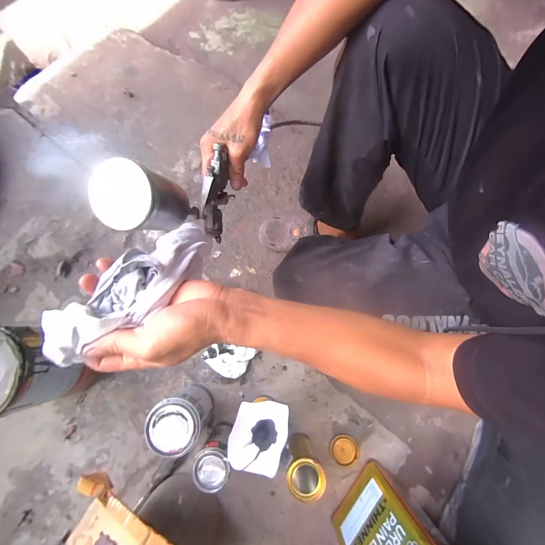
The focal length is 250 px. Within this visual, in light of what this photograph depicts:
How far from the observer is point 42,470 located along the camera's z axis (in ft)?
1.90

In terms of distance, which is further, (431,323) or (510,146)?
(431,323)

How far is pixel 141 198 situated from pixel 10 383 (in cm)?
42.2

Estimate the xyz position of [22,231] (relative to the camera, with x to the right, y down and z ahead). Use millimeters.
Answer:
(-677, -112, 679)

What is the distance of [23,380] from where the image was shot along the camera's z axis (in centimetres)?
43.7

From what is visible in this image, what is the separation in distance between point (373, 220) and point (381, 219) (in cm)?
2.4

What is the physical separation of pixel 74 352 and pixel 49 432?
59.6 centimetres

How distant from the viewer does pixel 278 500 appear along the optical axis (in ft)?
1.85

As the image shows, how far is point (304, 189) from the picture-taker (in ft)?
1.81

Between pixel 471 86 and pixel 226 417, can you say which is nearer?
pixel 471 86

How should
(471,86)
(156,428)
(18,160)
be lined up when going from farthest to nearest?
(18,160), (156,428), (471,86)

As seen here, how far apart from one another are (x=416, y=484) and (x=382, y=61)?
0.82 meters

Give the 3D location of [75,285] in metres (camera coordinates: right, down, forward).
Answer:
(-0.519, 0.035, 0.662)

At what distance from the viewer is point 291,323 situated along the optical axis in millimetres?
256

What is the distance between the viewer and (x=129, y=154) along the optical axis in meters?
0.75

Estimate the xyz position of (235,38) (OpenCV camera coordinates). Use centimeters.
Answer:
(-13.5, -86.0, 92.3)

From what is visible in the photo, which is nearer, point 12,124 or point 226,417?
point 226,417

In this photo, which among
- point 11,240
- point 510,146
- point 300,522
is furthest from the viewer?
point 11,240

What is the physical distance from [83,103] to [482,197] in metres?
1.08

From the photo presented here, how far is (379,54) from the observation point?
0.962 feet

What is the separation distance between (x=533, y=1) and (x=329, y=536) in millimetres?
1752

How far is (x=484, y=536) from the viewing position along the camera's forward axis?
444 mm

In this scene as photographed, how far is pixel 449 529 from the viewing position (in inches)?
19.02
